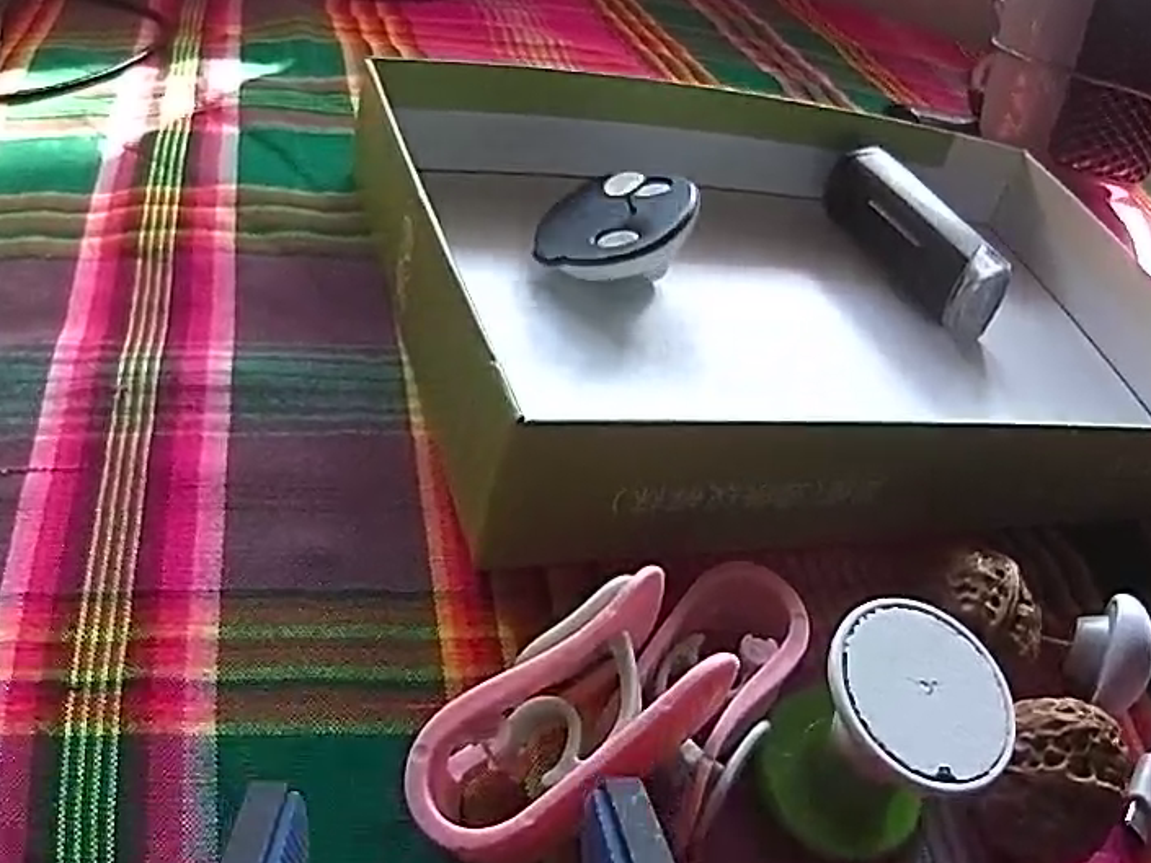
1. Imagine someone sliding the remote over to the box at 867,491. Right or left, in the image?
(A) right
(B) left
(A)
2. The torch: which way does the remote have to move to get there, right or left?
(A) right
(B) left
(A)
3. Would the remote turn out too wide for fingers spreading to 2 centimeters?
(A) No
(B) Yes
(B)
4. On the screen, to get to the box at 867,491, which vertical direction does the remote need to take?
(A) up
(B) down
(B)
5. As seen in the frame, should the torch be carried up or down to reach the box at 867,491?
(A) up
(B) down
(B)
